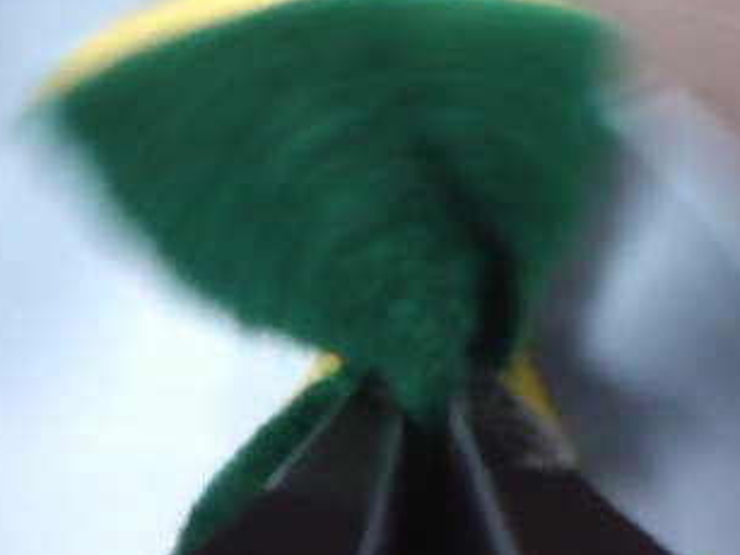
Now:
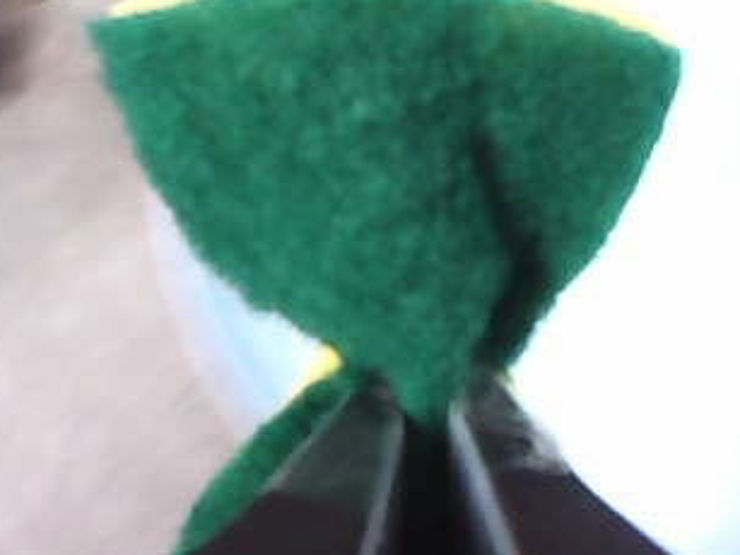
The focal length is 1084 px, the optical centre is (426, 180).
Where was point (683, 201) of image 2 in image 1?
hidden
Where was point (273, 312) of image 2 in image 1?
moved
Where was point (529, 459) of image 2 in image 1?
on the gripper
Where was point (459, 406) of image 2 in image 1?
on the gripper
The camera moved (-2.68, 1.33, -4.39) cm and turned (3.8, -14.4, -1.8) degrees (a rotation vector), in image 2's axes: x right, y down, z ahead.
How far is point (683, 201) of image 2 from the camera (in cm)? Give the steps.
Match in image 1: hidden, so can't triangulate
Depth by eye ≈ 30.4 cm
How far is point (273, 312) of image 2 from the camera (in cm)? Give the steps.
Match in image 1: it moved, so can't triangulate
Depth by eye ≈ 13.3 cm
